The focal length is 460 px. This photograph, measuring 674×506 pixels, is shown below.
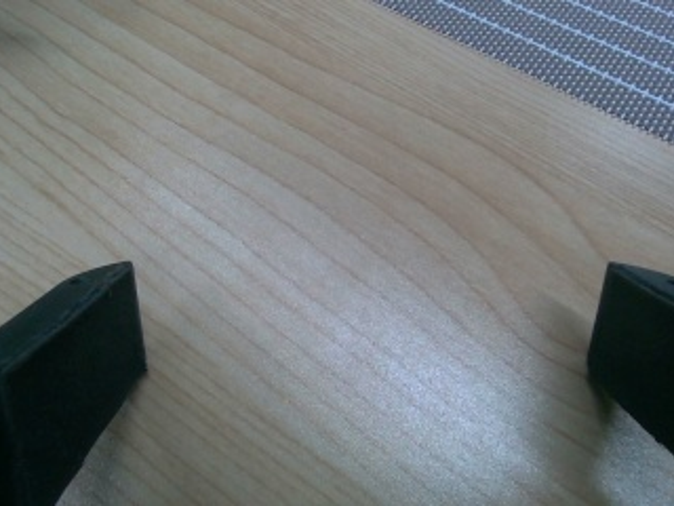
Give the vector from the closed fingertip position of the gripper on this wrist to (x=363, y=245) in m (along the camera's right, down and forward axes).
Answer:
(0.001, -0.008, -0.004)

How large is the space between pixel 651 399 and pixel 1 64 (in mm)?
180

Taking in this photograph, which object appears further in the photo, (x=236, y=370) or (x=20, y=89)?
(x=20, y=89)

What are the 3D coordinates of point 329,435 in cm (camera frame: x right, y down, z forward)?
(-0.1, 3.6, 9.0)

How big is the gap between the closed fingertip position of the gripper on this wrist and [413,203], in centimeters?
2.3

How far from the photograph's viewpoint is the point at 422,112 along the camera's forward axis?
12.7 centimetres

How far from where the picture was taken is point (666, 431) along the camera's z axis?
71 mm

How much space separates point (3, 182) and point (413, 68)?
0.116 meters

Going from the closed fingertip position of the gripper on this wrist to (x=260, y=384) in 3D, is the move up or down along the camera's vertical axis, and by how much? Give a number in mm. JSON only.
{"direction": "down", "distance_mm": 21}

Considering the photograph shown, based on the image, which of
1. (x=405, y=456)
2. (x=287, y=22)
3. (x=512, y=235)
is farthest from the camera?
(x=287, y=22)

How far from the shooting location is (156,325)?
0.099 meters

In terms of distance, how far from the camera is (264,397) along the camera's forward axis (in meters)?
0.093

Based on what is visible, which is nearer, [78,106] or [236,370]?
[236,370]

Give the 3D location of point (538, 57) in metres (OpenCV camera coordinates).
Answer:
(0.060, -0.058, 0.137)

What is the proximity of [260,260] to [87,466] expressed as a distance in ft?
0.175

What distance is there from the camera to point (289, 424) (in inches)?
3.57

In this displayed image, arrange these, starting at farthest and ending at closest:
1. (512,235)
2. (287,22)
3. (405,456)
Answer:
(287,22)
(512,235)
(405,456)

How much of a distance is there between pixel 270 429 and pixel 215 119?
8.2cm

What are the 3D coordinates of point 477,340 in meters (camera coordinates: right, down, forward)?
(0.030, 0.019, 0.099)

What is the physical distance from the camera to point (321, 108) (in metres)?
0.127

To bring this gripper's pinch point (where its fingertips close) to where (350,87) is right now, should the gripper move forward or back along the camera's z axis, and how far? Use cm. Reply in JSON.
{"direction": "forward", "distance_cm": 1.8}

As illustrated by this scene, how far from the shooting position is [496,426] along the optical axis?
9.2 cm

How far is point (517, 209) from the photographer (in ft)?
0.373

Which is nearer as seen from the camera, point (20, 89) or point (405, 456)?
point (405, 456)

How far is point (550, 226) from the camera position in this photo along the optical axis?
112 mm
